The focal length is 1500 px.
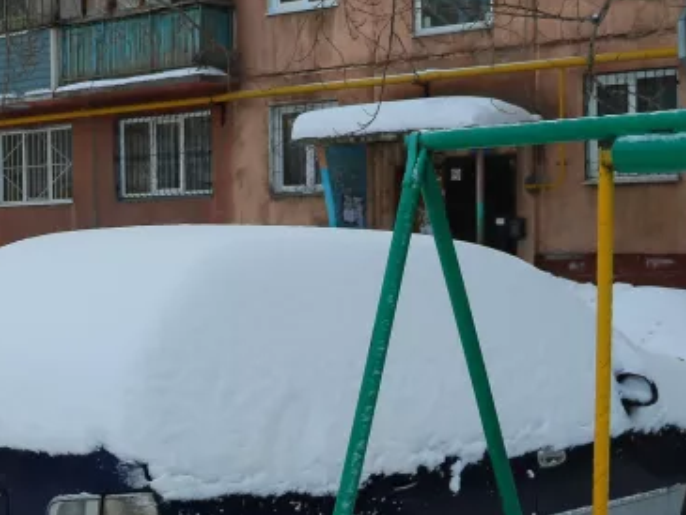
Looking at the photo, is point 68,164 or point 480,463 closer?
point 480,463

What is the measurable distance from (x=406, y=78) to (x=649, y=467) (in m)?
14.5

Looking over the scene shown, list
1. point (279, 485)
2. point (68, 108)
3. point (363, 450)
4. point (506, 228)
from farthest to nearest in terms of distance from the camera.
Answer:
point (68, 108)
point (506, 228)
point (279, 485)
point (363, 450)

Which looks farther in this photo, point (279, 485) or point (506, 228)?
point (506, 228)

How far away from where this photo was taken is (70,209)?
2475 centimetres

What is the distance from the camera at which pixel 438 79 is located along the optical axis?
2033 centimetres

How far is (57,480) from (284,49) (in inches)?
705

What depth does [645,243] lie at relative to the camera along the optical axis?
19112 millimetres

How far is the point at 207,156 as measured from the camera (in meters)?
23.0

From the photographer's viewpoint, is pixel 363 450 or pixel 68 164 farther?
pixel 68 164

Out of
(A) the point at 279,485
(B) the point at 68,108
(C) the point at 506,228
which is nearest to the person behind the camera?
(A) the point at 279,485

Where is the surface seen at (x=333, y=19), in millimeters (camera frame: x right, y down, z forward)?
(-154, -3314, 21373)

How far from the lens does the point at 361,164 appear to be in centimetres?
2121

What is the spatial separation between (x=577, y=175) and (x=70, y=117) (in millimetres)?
9056

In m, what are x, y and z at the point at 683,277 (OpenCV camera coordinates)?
(4.05, 0.26, 18.77)

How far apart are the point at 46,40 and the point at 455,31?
682 cm

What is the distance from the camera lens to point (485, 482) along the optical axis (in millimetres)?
5365

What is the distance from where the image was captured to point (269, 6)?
872 inches

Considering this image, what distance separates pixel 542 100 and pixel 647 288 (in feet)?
9.21

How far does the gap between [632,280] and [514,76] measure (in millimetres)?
3014

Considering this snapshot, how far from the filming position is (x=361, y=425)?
3.86m

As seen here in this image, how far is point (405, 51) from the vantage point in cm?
2039

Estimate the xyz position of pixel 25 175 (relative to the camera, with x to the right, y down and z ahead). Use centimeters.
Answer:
(-548, -143, 2567)
